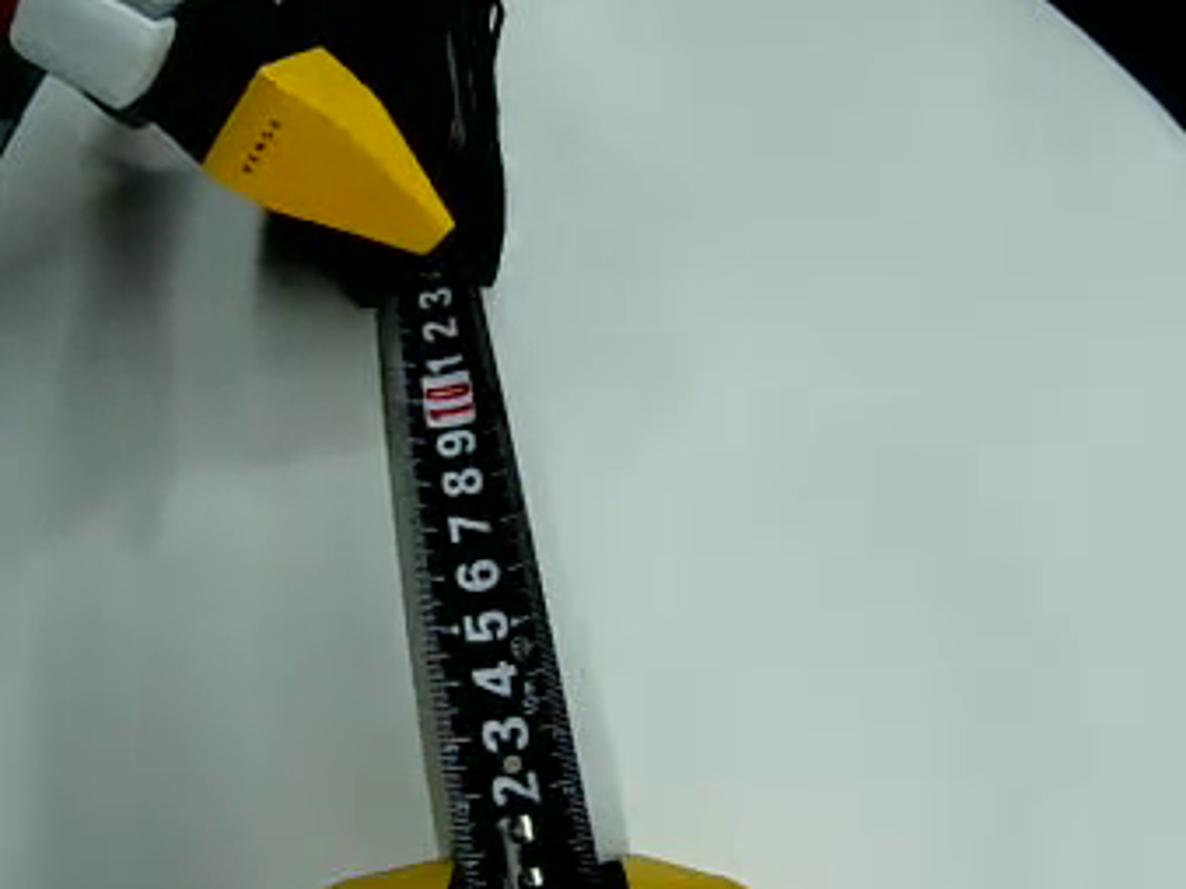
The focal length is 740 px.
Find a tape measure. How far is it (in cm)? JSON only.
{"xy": [495, 705], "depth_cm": 11.4}
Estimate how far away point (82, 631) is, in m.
0.150
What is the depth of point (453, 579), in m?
0.125
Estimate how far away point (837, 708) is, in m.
0.136
